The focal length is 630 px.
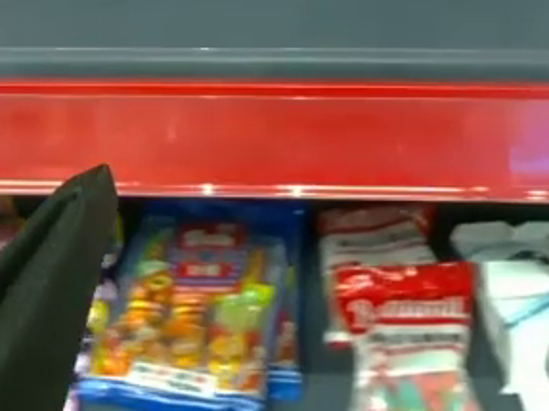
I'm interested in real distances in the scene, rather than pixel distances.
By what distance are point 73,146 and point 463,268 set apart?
14.30 inches

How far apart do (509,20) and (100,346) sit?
37.7 centimetres

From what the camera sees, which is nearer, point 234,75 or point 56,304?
point 56,304

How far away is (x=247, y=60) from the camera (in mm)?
195

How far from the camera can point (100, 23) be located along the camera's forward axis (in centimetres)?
21.3

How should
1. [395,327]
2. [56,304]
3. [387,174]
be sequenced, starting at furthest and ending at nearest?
1. [395,327]
2. [387,174]
3. [56,304]

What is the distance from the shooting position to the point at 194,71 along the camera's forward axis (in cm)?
19.7

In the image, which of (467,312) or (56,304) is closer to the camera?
(56,304)

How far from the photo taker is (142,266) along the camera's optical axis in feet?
1.676

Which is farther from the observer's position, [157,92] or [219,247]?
[219,247]

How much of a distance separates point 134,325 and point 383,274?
0.641ft

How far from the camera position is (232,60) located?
0.196m

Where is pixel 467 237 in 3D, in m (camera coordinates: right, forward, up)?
(0.165, 0.527, -0.028)

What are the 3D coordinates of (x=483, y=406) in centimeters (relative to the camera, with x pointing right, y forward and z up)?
(15.2, 44.8, -14.7)

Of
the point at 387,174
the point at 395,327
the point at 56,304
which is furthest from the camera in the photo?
the point at 395,327

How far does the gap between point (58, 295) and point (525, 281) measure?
0.409 metres

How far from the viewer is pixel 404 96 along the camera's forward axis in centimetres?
18.7

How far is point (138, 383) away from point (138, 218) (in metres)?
0.162

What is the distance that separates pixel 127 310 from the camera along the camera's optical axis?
48.7 centimetres

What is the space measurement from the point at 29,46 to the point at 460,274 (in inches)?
14.74

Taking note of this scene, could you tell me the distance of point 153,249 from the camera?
52.1 cm

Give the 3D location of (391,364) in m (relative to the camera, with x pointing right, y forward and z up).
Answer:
(0.085, 0.450, -0.115)

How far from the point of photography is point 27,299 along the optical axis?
92 millimetres
